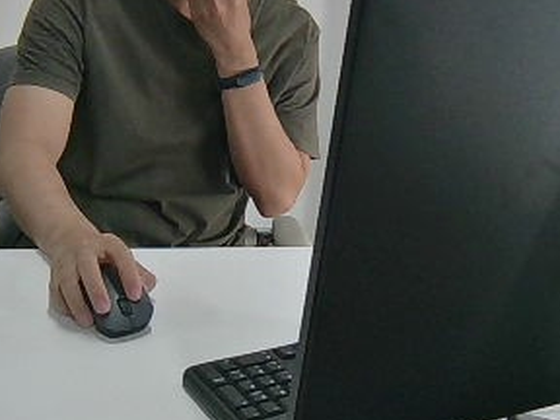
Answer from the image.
**what is distance of the person at pixel (164, 43) to the camera
Answer in m.**
1.319 m

**Can you estimate how far the person at pixel (164, 43) is from point (364, 22), in m?**
0.965 m

**How far away does point (121, 195) sit from the point where this was shot, in m?**
1.328 m

**Work out how far point (364, 22) is from the camera's viewpoint. Answer in m.**
0.389 m

**What's the distance from my viewpoint to point (98, 117), in m?**
1.295 m

**Of point (265, 253) and point (389, 290), which sits deeper in the scene?**
point (265, 253)

